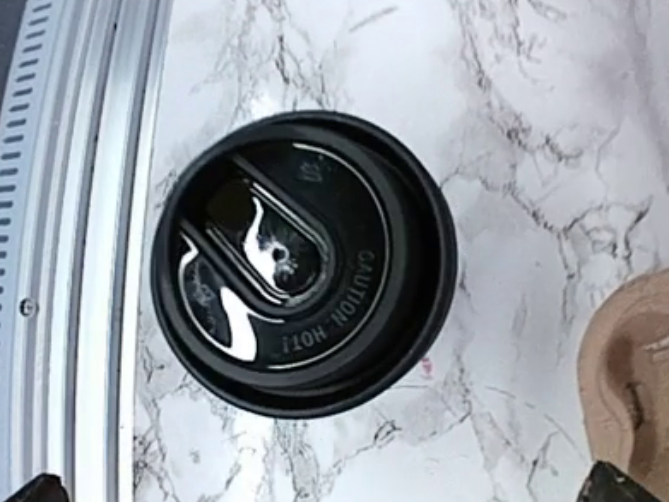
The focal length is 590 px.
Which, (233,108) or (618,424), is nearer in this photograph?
(618,424)

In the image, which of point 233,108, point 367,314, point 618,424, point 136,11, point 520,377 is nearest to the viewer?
point 367,314

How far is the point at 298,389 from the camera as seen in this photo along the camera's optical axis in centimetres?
14.7

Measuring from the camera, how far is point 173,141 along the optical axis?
306mm

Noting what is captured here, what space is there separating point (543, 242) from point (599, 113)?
70 millimetres

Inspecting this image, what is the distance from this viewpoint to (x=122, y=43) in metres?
0.329

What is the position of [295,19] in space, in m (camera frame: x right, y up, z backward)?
(-0.021, 0.125, -0.304)

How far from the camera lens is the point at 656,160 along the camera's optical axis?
251 millimetres

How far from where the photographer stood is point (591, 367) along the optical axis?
0.202 m

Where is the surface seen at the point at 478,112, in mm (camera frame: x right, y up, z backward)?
(69, 66, -273)

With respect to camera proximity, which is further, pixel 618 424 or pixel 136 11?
pixel 136 11

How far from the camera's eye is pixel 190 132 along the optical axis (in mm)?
304

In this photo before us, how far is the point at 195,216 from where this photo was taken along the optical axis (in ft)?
0.519

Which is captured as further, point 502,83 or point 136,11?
point 136,11

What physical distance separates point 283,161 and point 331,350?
5.1 centimetres

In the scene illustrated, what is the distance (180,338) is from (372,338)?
0.170 ft

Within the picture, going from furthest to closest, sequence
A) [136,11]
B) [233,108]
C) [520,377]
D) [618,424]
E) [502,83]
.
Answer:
[136,11] > [233,108] > [502,83] > [520,377] > [618,424]

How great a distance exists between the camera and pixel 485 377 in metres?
0.252

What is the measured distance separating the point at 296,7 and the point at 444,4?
0.081 m

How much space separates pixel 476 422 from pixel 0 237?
11.44 inches

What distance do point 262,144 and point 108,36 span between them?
23.8cm

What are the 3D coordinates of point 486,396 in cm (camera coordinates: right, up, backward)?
(6.7, -6.4, -25.0)

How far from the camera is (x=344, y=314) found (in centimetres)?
14.5
